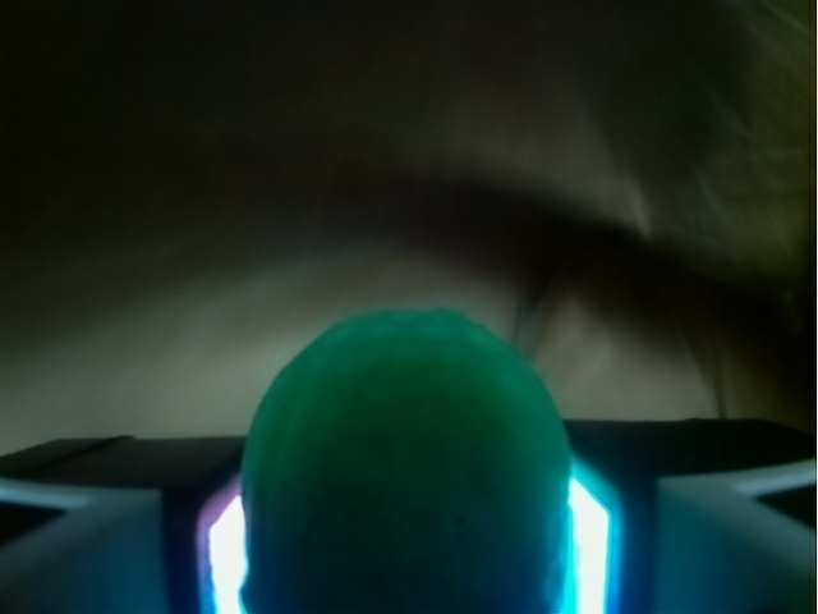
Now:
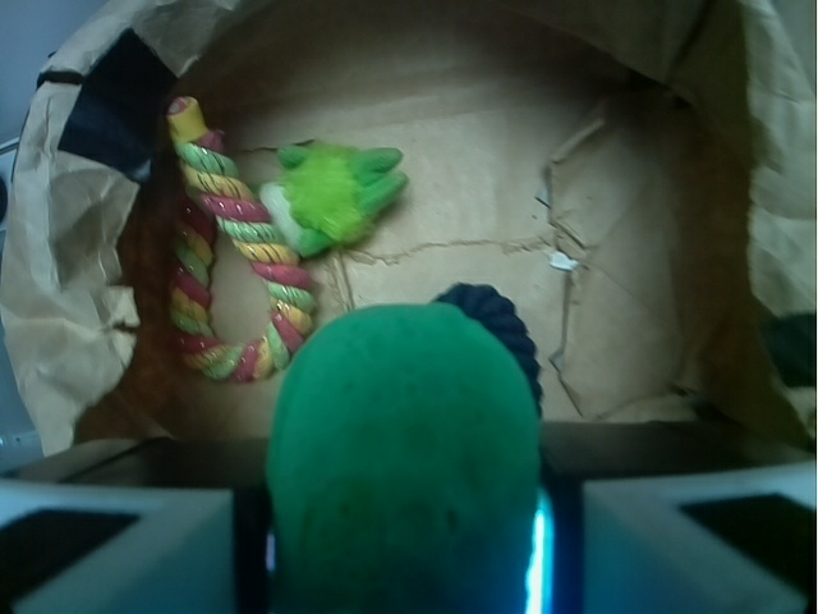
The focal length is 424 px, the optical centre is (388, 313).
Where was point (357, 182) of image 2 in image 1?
out of view
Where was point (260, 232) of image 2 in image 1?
out of view
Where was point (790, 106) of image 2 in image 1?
out of view
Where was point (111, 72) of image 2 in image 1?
out of view
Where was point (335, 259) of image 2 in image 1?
out of view
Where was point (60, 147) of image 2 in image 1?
out of view
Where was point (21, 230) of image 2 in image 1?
out of view
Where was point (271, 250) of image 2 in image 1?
out of view
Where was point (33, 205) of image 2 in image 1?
out of view
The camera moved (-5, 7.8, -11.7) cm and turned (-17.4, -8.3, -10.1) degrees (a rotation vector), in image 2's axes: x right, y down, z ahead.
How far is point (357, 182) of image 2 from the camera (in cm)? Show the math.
Match in image 1: out of view, so can't triangulate
Estimated depth ≈ 17.6 cm
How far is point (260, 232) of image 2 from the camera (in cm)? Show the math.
Match in image 1: out of view, so can't triangulate
Estimated depth ≈ 17.1 cm
